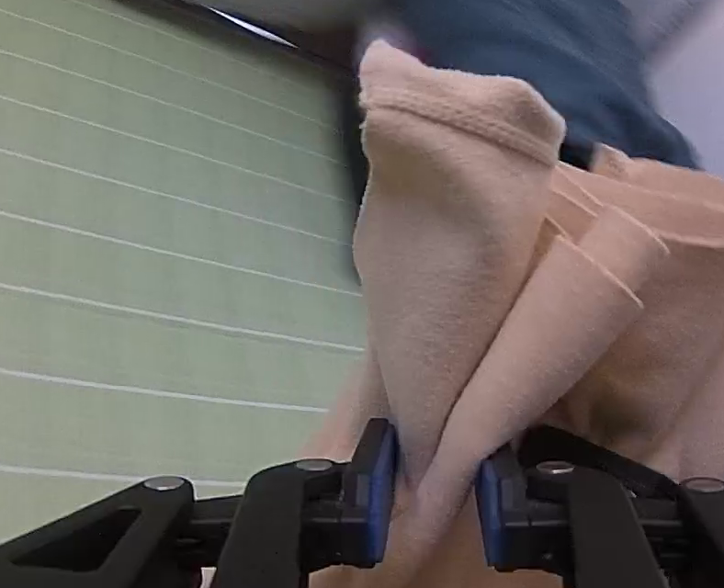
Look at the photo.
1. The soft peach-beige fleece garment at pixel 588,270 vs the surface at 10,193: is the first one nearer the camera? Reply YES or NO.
YES
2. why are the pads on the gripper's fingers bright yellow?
they're not yellow, the pads are blue.
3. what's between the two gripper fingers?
a bunched-up piece of peach-beige fabric
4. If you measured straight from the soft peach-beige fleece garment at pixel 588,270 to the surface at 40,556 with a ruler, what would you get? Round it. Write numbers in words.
nine centimetres
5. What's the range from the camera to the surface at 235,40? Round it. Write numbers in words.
fifty-six centimetres
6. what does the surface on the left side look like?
light green with thin white lines
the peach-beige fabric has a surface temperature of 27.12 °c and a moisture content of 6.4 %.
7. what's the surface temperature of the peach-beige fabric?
the peach-beige fabric's surface temperature is 27.12 °c.
